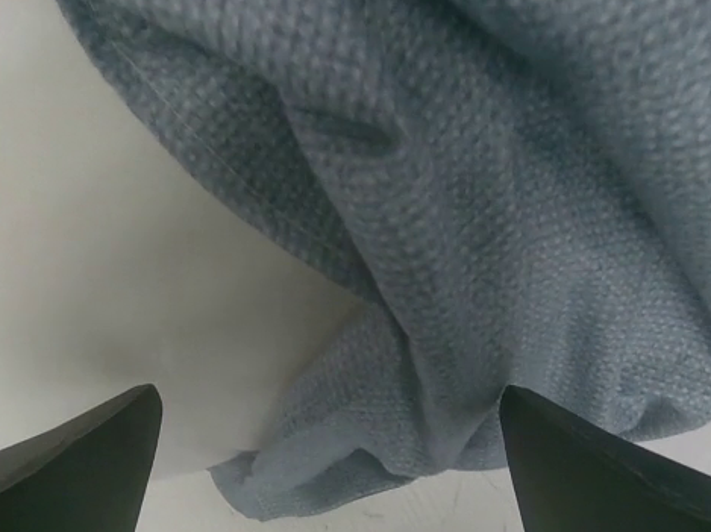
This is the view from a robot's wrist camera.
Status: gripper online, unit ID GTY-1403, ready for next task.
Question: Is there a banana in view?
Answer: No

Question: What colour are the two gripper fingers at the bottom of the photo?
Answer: Black

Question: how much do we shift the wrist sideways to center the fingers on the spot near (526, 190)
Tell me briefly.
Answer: 4.2cm to the right or so.

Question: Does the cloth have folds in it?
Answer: Yes, it does

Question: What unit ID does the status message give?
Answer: GTY-1403

